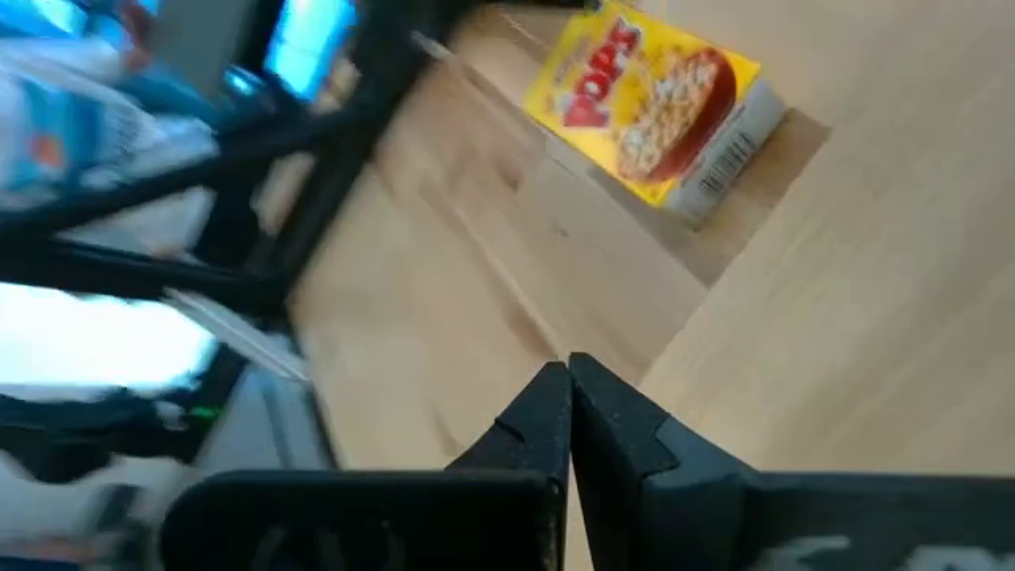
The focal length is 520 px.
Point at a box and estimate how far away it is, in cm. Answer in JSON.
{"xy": [660, 103], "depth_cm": 23.7}
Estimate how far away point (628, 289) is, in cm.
27.9
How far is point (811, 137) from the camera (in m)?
0.229
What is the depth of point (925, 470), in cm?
15.3
